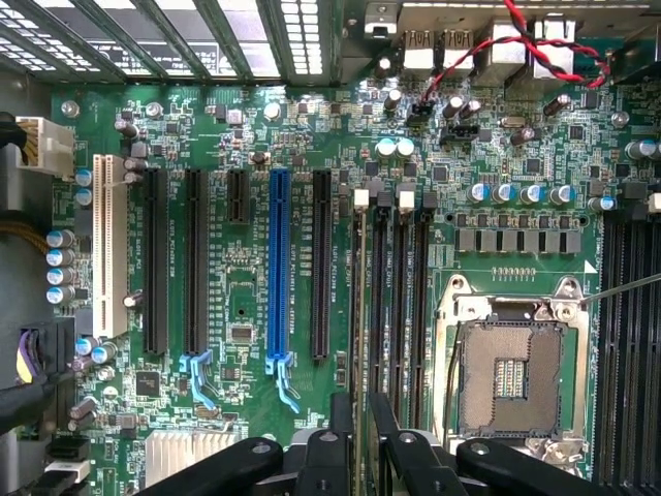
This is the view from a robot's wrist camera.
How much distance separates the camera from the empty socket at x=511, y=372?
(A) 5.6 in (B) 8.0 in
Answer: (B) 8.0 in
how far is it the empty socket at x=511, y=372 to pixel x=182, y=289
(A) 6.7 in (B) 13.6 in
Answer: (A) 6.7 in
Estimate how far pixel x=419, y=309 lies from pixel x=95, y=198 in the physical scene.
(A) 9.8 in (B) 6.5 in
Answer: (B) 6.5 in
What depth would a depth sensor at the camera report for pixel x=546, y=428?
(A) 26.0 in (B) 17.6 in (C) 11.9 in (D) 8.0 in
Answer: (D) 8.0 in
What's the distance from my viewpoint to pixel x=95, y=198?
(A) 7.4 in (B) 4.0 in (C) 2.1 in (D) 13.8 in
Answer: (A) 7.4 in
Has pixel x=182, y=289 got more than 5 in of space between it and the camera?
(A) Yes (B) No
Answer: (A) Yes
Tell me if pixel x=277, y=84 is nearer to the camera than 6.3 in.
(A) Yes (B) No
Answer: (B) No
